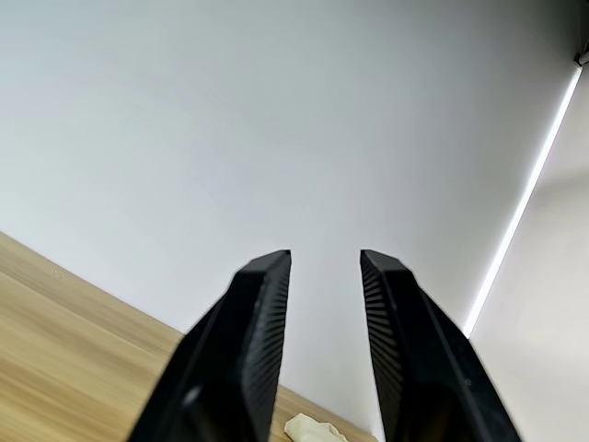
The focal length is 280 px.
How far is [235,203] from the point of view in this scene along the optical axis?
2.131 feet

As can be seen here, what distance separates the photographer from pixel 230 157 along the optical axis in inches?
25.22

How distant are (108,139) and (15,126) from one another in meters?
0.16

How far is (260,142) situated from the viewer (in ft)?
2.15

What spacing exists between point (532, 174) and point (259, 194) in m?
0.84

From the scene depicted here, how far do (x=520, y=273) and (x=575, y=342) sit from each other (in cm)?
21.8

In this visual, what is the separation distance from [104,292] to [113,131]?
1.095 ft

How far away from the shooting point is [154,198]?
1.977 feet

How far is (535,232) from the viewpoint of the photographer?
783 millimetres

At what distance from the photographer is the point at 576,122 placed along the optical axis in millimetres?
816

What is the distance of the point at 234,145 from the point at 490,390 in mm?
666

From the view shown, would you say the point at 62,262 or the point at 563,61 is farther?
the point at 563,61

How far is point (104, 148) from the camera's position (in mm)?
574

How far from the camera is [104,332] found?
0.49 metres

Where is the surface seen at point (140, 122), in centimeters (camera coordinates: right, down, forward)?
(-34.4, -24.3, 58.9)

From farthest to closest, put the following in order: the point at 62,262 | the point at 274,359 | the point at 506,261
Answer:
1. the point at 506,261
2. the point at 62,262
3. the point at 274,359

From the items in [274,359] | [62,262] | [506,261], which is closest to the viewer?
[274,359]

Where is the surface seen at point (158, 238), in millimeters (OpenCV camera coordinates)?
(-315, 1, 608)

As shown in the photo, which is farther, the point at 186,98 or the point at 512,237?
the point at 512,237

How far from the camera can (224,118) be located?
63.2 cm

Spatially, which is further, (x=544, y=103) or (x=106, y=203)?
(x=544, y=103)

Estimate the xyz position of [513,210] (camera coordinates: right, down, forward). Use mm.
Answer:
(639, -82, 851)

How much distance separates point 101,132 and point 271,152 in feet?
1.15
